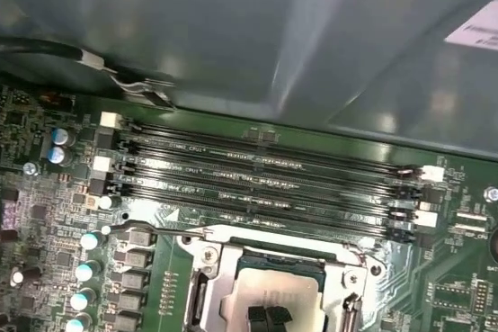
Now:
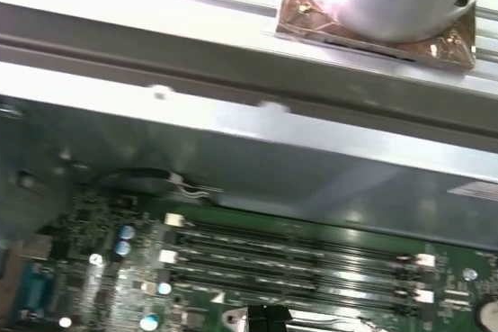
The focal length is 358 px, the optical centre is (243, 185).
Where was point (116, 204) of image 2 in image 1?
[51, 105]
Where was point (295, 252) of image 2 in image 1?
[266, 162]
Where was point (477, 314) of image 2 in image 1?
[496, 243]
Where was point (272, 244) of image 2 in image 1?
[238, 152]
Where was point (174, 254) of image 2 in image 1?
[110, 161]
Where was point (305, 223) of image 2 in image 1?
[280, 127]
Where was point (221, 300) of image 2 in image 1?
[175, 218]
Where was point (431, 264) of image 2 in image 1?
[440, 179]
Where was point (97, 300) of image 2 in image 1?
[36, 216]
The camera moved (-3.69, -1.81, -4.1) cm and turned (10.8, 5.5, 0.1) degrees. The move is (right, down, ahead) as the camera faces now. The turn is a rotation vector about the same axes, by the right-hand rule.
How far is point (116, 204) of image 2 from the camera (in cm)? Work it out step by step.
In image 1: (51, 105)
Lens distortion: small
With the camera's turn undone = (51, 105) rotated by (-10.8, -5.5, -0.1) degrees = (10, 172)
Shift in x = 10 - 116 = -106 px
Pixels from centre = 10 - 243 = -233 px
Depth = (focal length · move right - pixels from centre · move ahead) / shift = (358 · (-3.69) - (-233) · (-4.1)) / (-106) = (-1321.02 - 955.3) / (-106) = -2276.32 / (-106) = 21.5 cm
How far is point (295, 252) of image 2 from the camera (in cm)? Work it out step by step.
In image 1: (266, 162)
Lens distortion: small
With the camera's turn undone = (266, 162) rotated by (-10.8, -5.5, -0.1) degrees = (232, 230)
Shift in x = 232 - 295 = -63 px
Pixels from centre = 232 - 243 = -11 px
Depth = (focal length · move right - pixels from centre · move ahead) / shift = (358 · (-3.69) - (-11) · (-4.1)) / (-63) = (-1321.02 - 45.1) / (-63) = -1366.12 / (-63) = 21.7 cm
